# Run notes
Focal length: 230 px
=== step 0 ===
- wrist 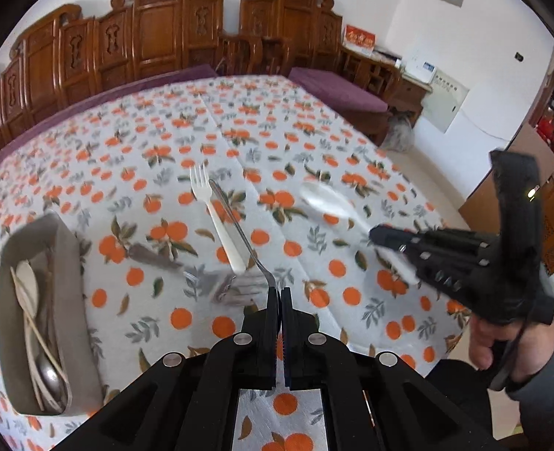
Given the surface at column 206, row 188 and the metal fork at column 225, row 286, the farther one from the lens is the surface at column 206, row 188.
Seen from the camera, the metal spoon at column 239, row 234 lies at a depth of 25 centimetres.
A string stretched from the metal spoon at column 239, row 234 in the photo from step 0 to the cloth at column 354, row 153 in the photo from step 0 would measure 28 centimetres.
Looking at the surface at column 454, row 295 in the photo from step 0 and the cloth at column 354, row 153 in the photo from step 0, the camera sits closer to the surface at column 454, row 295 in the photo from step 0.
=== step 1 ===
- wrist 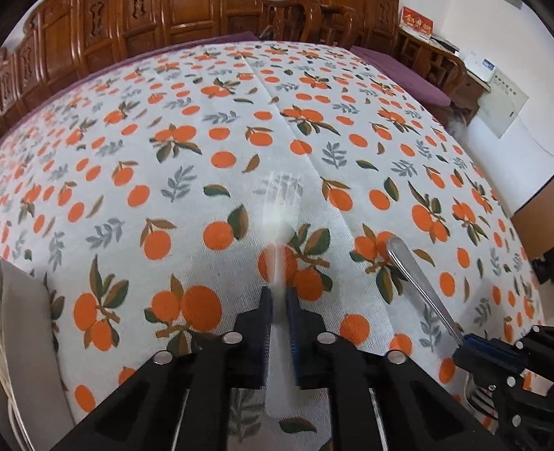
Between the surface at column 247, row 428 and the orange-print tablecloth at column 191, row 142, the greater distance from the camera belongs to the orange-print tablecloth at column 191, row 142.
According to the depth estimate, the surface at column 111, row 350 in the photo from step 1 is 10 centimetres from the camera.
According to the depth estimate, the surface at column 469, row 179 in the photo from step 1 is 23 centimetres from the camera.
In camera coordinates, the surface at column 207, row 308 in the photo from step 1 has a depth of 12 centimetres.
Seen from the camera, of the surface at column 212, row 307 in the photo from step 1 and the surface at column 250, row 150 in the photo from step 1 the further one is the surface at column 250, row 150 in the photo from step 1.
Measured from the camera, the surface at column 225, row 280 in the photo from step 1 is 13 centimetres away.
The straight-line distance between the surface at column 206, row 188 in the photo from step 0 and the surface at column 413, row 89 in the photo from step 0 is 163 centimetres.
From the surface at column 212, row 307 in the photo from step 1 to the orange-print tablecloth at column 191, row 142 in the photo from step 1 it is 15 centimetres.
